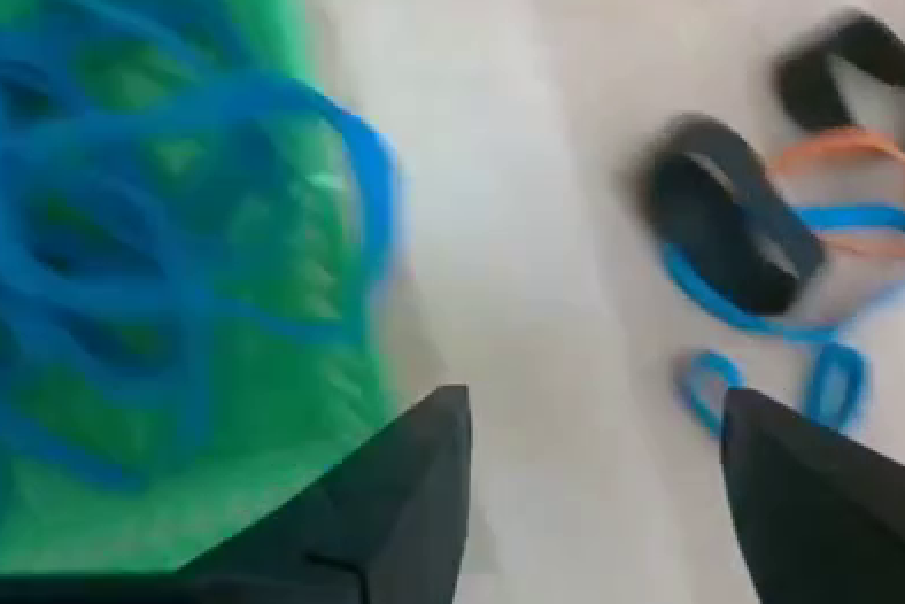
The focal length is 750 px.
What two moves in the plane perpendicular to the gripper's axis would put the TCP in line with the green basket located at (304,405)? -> 0.061 m to the left, 0.027 m down.
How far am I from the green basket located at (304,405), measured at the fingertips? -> 0.085 m.
